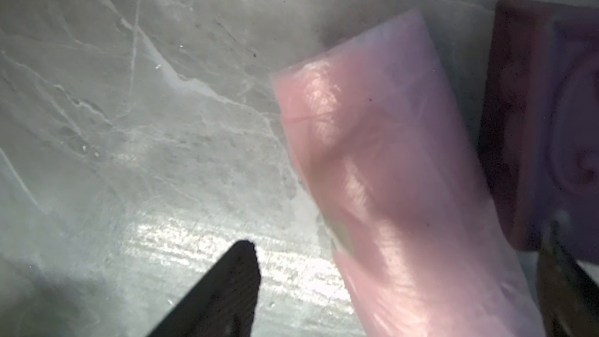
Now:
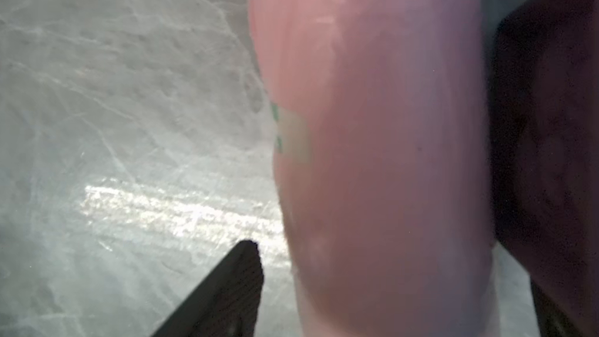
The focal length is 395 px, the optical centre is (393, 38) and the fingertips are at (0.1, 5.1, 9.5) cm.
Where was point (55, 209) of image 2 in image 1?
[136, 270]
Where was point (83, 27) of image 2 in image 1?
[166, 130]
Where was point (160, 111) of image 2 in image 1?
[218, 196]
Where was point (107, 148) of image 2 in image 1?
[177, 224]
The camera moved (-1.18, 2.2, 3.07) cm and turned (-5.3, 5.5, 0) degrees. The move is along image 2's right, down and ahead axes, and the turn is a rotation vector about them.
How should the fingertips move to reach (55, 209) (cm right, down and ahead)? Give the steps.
Match in image 1: (136, 270)
Lens distortion: small
With the camera's turn undone = (136, 270) rotated by (5.3, -5.5, 0) degrees = (93, 237)
Disparity in x = 93 − 55 = 38 px
Pixels from centre = 93 − 393 = -300 px
Depth = (focal length × move right − pixels from centre × move ahead) ÷ disparity = (395 × (-1.18) − (-300) × 3.07) ÷ 38 = (-466.1 − (-921)) ÷ 38 = 454.9 ÷ 38 = 12.0 cm
Right of the camera ≈ -10.3 cm
Down from the camera ≈ 4.8 cm
Offset = (right, down, depth) − fingertips = (-10.3, 4.8, 12.0) − (0.1, 5.1, 9.5) = (-10.4, -0.3, 2.5) cm
Would the fingertips close on that exact spot? no
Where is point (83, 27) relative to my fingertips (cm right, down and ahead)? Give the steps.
Match in image 1: (166, 130)
Lens distortion: small, but non-square pixels can throw off triangulation
Estimated depth ≈ 11.4 cm
Right of the camera = (x − centre x) × depth ÷ focal length = (83 − 393) × 11.4 ÷ 395 = -8.9 cm
Down from the camera = (y − centre y) × depth ÷ focal length = (27 − 38) × 11.4 ÷ 395 = -0.3 cm
Offset = (right, down, depth) − fingertips = (-8.9, -0.3, 11.4) − (0.1, 5.1, 9.5) = (-9.0, -5.4, 1.9) cm
Would the fingertips close on that exact spot? no
